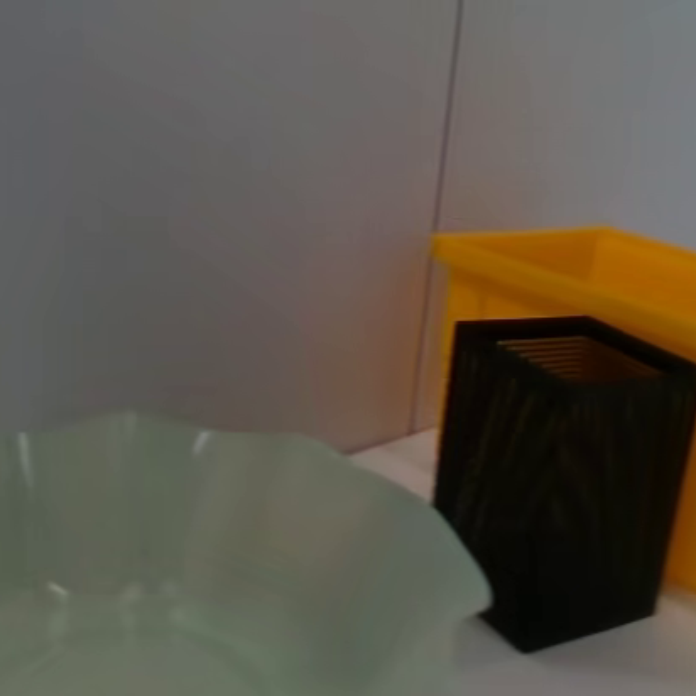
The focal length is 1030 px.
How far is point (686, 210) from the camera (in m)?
0.767
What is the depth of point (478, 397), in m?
0.391
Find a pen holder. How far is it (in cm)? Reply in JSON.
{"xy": [570, 418], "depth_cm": 35.7}
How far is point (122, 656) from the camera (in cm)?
34.9
